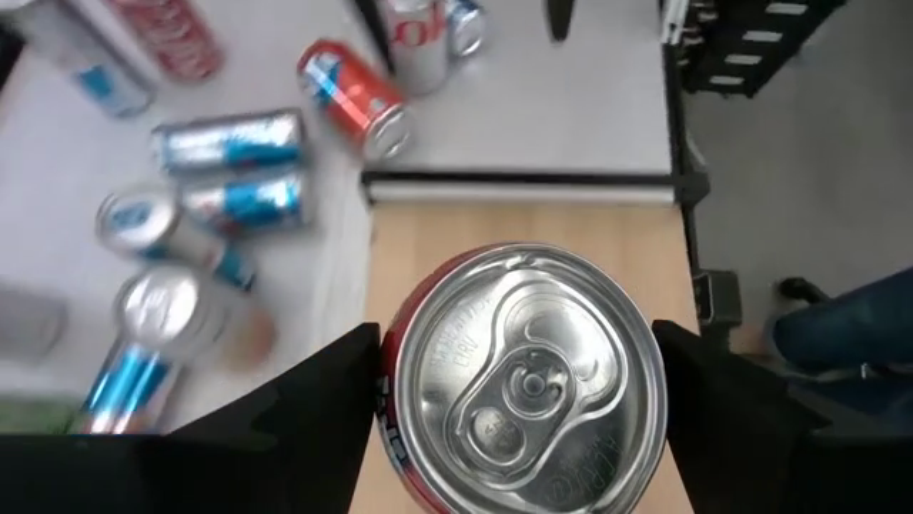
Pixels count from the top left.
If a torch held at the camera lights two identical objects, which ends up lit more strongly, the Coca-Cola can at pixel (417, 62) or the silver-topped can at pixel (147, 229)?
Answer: the silver-topped can
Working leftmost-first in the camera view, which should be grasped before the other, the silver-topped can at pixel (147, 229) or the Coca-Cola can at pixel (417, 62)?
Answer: the silver-topped can
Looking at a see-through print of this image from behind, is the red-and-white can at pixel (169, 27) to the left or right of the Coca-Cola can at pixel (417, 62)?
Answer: right
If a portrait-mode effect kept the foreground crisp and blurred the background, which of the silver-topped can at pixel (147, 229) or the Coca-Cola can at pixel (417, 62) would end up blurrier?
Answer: the Coca-Cola can
